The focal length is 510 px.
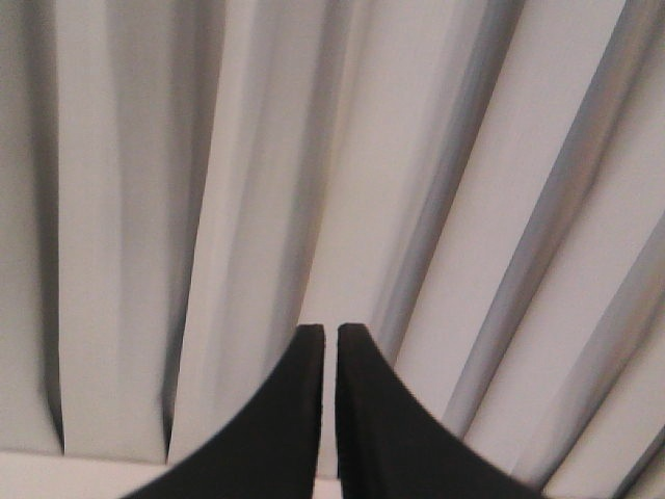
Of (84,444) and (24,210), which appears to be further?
(84,444)

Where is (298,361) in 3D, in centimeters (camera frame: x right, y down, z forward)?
(-0.6, 2.3, 9.3)

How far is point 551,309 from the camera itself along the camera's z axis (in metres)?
0.518

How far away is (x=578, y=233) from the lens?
0.477m

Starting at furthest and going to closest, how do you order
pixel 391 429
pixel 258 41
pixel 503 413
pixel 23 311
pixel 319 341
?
pixel 503 413 > pixel 23 311 > pixel 258 41 > pixel 319 341 > pixel 391 429

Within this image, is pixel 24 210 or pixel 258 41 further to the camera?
pixel 24 210

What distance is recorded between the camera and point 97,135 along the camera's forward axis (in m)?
0.410

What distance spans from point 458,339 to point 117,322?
1.134ft

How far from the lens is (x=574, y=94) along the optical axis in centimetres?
39.6

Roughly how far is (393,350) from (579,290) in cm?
20.4

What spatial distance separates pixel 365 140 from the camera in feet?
1.418

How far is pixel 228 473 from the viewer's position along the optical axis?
6.1 centimetres

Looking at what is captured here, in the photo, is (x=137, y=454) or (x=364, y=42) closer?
(x=364, y=42)

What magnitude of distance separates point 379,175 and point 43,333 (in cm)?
38.8

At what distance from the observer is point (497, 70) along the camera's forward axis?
42.2cm

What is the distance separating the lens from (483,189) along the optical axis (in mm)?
446

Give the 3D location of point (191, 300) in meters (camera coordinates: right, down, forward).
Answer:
(-0.136, 0.063, 0.506)

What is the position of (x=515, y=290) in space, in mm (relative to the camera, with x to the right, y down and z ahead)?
(195, 56, 537)

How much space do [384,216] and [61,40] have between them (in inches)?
11.42

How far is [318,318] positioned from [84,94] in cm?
29.3

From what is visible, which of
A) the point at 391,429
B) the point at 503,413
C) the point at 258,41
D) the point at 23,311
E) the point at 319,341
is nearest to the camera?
the point at 391,429

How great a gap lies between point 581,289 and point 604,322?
0.062m

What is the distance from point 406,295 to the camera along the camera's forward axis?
1.789ft
